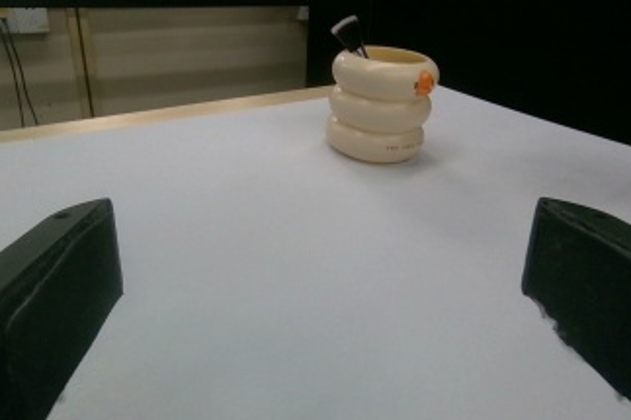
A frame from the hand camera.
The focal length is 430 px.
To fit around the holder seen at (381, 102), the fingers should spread 9.7 cm.
